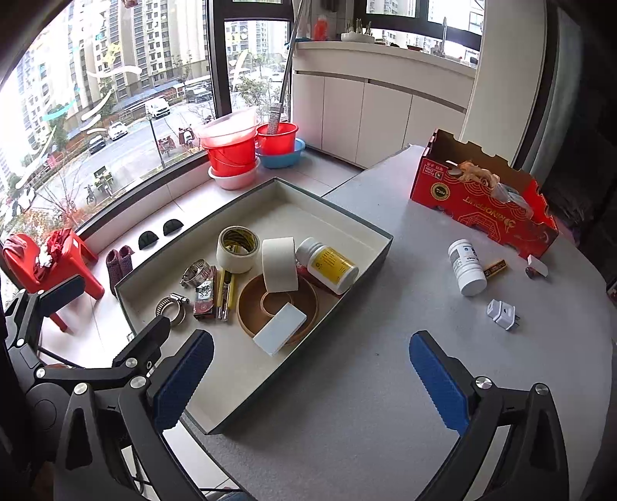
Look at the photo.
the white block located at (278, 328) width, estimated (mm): 24
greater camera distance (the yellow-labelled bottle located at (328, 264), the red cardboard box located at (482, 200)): red cardboard box
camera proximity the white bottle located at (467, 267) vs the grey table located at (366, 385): grey table
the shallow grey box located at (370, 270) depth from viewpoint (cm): 26.2
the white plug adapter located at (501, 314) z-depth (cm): 22.6
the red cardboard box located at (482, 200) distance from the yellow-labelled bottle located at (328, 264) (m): 0.293
